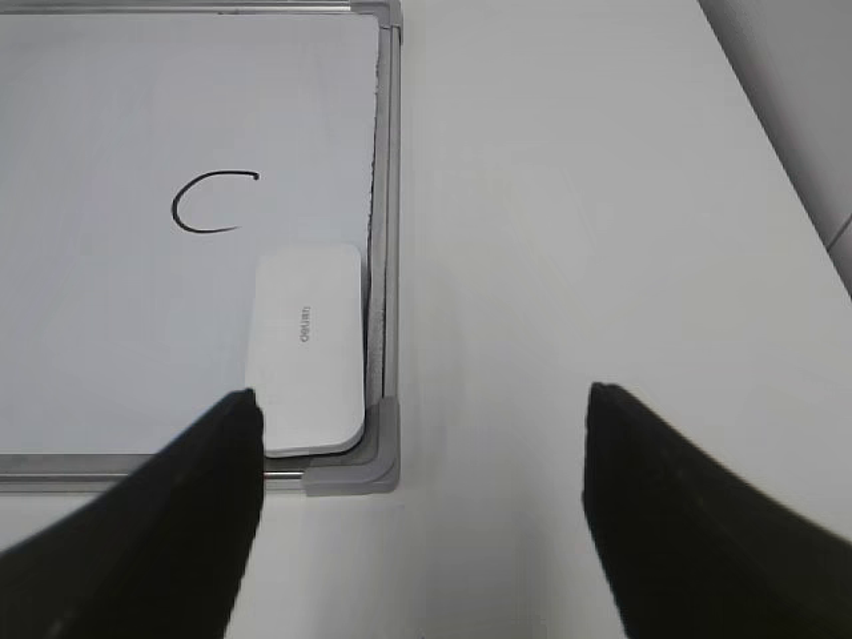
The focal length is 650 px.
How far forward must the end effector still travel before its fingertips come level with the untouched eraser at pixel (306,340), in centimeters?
approx. 22.0 cm
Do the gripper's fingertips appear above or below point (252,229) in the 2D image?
below
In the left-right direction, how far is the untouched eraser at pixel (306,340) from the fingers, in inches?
2.4 in to the left
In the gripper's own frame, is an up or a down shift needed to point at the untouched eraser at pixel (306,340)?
down
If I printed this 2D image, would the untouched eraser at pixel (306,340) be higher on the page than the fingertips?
yes
